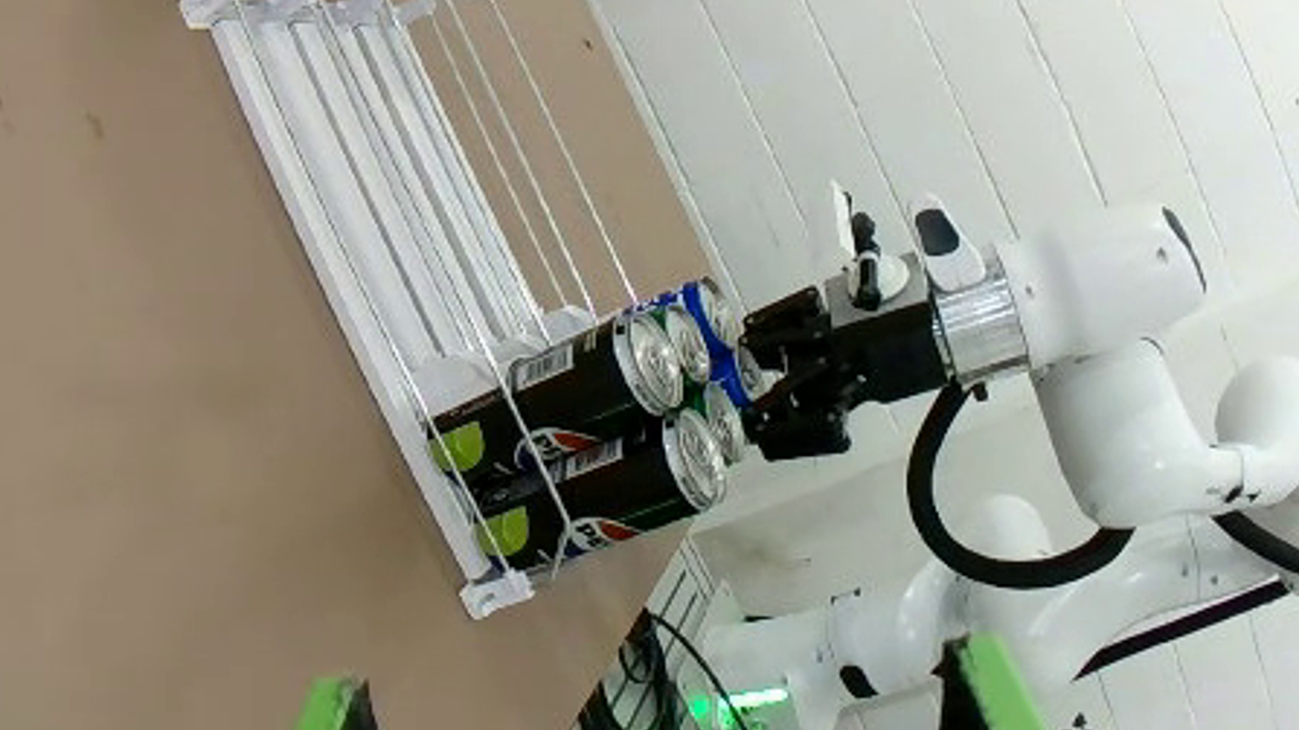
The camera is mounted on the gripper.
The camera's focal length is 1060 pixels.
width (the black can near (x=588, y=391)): 54 mm
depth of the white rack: 624 mm
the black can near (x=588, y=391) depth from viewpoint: 526 mm
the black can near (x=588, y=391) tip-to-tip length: 140 mm
